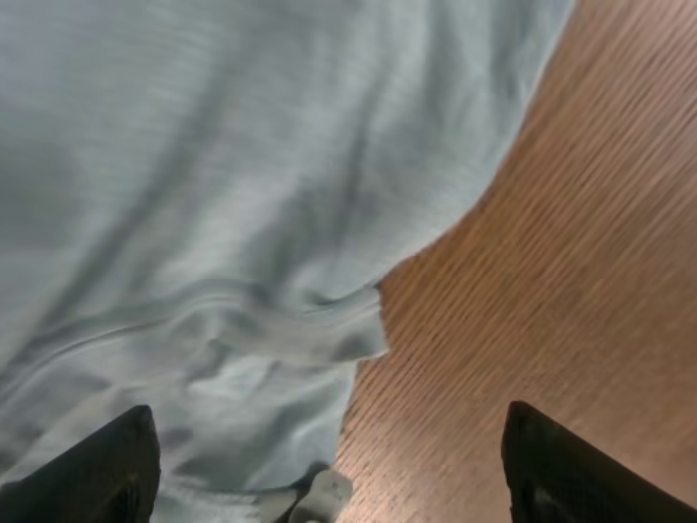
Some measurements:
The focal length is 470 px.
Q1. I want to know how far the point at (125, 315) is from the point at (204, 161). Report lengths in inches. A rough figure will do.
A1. 2 inches

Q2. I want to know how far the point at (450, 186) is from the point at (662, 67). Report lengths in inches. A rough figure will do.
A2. 2 inches

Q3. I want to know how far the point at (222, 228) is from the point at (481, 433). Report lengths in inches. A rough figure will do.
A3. 4 inches

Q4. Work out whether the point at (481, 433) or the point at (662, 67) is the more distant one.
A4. the point at (481, 433)

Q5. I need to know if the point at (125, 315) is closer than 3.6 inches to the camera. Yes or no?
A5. no

